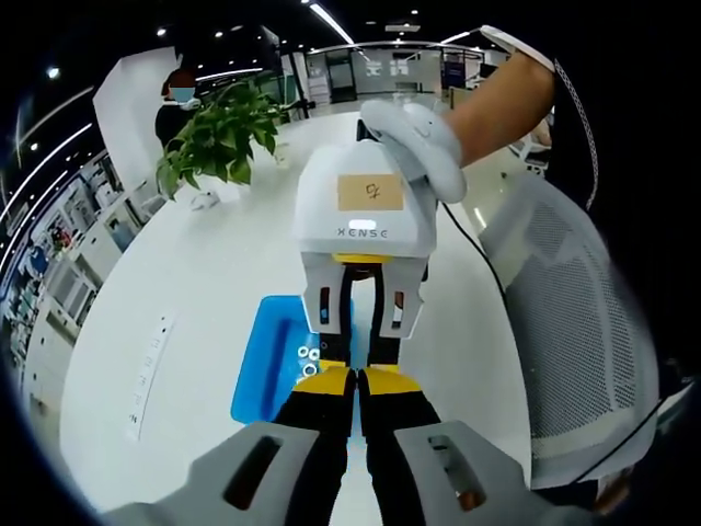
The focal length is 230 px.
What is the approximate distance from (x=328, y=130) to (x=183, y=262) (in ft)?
3.113

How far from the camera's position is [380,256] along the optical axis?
0.316 feet

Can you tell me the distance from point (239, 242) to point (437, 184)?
0.482m

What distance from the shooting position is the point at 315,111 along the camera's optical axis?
5063 millimetres

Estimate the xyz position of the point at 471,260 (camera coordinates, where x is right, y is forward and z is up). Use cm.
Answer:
(19.5, 35.5, 0.7)

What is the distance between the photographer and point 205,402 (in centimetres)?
23.2

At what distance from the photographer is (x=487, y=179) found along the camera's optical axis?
80.10 inches

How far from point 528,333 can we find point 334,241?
34.9 centimetres

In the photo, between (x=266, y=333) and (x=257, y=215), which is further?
(x=257, y=215)

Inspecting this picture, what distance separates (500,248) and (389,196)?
0.371 metres

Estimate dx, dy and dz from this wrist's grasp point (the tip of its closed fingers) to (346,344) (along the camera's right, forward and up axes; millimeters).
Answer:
(-10, 48, -1)

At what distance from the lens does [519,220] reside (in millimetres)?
314

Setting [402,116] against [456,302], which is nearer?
[402,116]

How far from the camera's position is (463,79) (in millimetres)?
3815

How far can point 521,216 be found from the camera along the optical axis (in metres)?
0.308

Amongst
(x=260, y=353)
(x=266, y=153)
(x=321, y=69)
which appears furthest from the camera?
(x=321, y=69)

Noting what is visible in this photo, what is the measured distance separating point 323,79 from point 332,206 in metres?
6.851

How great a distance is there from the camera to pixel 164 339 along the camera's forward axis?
30.7cm

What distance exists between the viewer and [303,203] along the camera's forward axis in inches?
3.65

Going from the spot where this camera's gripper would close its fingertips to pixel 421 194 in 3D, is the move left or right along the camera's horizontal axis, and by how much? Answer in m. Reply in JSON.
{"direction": "right", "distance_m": 0.026}

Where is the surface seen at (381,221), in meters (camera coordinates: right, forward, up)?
(0.010, 0.086, 0.016)

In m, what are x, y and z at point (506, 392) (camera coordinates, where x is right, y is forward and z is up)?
(0.183, 0.204, -0.155)

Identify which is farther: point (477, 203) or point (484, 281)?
point (477, 203)

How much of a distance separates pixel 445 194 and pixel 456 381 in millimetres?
232

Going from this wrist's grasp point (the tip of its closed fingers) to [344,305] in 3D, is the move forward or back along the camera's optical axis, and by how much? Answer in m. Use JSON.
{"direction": "forward", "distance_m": 0.048}

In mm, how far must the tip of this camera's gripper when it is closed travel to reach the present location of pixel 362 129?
136

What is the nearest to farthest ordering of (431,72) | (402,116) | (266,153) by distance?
(402,116), (266,153), (431,72)
